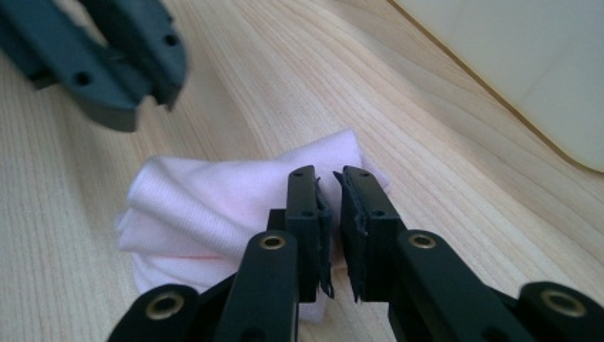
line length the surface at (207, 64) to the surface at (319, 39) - 7.2 cm.
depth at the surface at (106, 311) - 10.8 cm.
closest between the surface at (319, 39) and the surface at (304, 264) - The surface at (304, 264).
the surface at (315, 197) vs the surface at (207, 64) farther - The surface at (207, 64).
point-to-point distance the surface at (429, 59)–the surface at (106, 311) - 20.7 cm.
